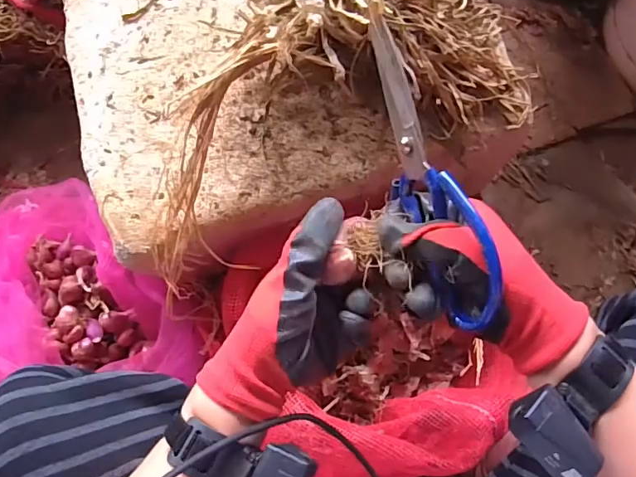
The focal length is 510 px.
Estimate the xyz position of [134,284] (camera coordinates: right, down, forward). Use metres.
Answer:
(-0.230, 0.057, 0.609)

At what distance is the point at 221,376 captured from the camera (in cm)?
31.2

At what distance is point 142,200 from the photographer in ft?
1.57

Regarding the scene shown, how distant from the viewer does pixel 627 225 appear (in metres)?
0.76

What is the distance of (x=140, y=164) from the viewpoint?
1.591 feet

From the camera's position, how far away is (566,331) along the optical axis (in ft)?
0.93

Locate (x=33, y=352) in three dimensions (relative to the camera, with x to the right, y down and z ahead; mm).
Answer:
(-387, 154, 607)

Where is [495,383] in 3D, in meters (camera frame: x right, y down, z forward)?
(0.178, 0.141, 0.470)

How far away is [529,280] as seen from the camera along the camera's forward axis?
0.955 feet

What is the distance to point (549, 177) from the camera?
775 mm

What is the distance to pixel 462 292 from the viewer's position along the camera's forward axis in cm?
31.7

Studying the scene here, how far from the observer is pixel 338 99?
0.47 metres
